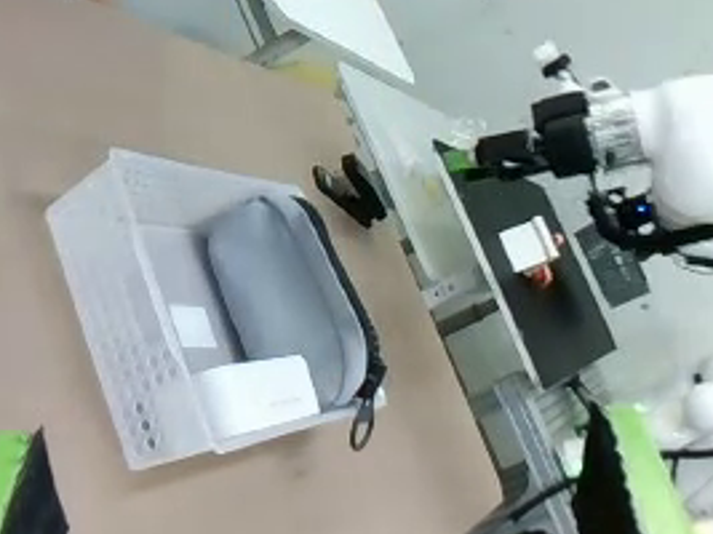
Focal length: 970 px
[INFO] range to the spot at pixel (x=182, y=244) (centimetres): 79.5
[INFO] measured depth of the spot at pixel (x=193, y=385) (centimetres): 59.2
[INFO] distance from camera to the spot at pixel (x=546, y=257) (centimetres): 224.5
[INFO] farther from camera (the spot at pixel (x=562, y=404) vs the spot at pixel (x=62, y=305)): spot at pixel (x=562, y=404)
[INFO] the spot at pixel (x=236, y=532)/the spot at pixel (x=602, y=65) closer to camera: spot at pixel (x=236, y=532)
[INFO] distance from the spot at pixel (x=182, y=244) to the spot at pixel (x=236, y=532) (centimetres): 24.4
